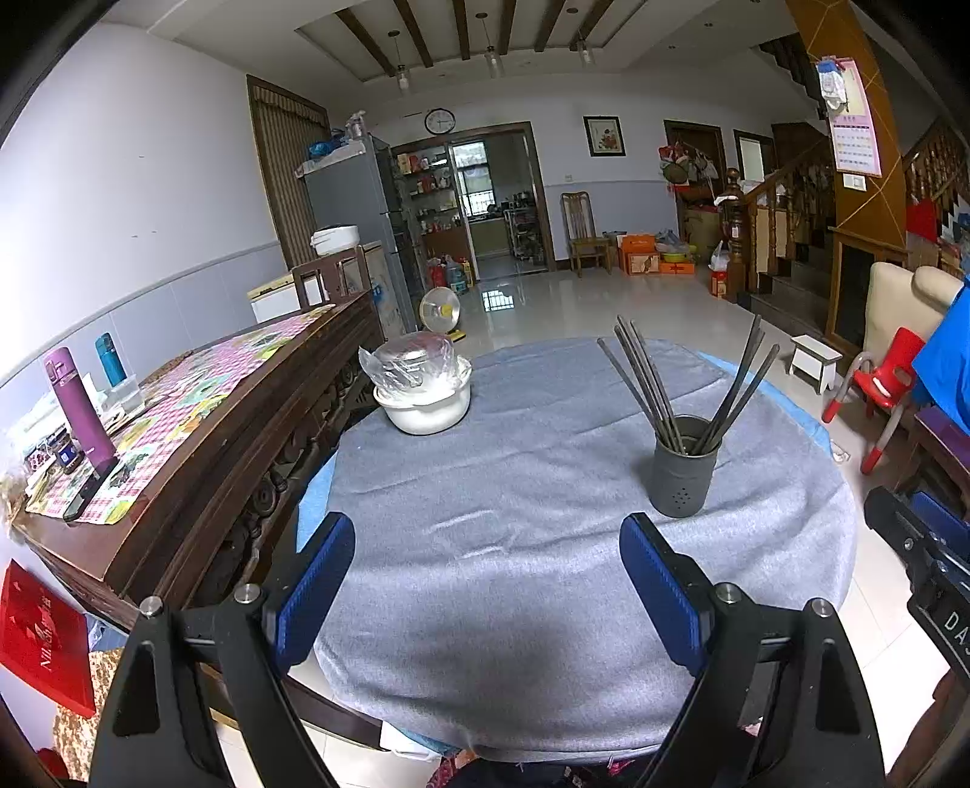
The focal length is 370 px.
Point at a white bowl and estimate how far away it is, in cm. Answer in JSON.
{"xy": [419, 419], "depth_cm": 61.2}
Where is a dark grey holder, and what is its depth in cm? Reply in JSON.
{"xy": [678, 485], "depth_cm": 36.2}
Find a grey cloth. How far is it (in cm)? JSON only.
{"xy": [490, 622], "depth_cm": 32.9}
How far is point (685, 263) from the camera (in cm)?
352.0
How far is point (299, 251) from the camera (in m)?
2.288
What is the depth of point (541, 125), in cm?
337.7
